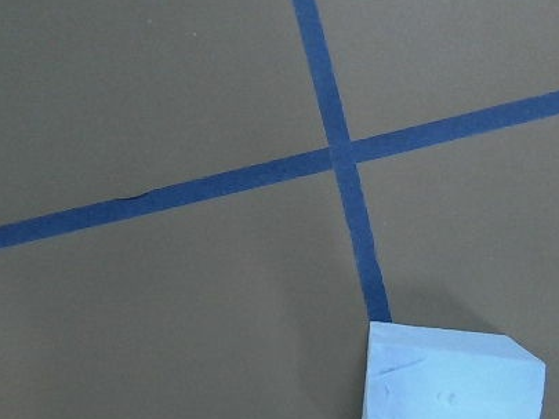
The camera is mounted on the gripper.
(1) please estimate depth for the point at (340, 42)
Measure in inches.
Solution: 11.0 in.
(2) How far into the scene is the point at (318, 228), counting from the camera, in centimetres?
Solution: 27.8 cm.
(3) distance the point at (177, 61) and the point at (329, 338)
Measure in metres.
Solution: 0.139 m.
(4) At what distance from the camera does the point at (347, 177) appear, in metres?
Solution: 0.277 m.
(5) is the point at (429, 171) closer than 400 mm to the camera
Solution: Yes.
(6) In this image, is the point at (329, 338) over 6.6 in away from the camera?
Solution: Yes.
